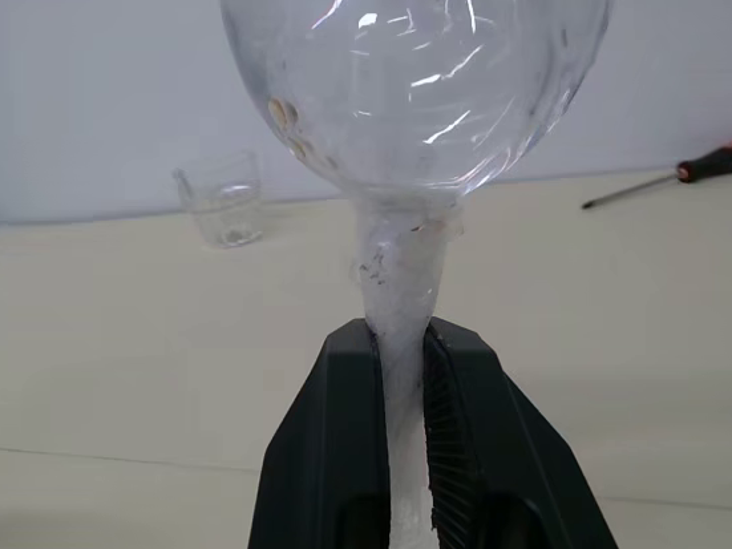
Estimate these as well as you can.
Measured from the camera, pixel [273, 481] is 6 cm away.
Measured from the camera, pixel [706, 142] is 47 cm away.
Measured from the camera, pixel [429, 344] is 8 cm away.
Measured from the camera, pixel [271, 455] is 6 cm away.
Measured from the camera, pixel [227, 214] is 51 cm away.
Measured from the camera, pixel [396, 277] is 9 cm away.
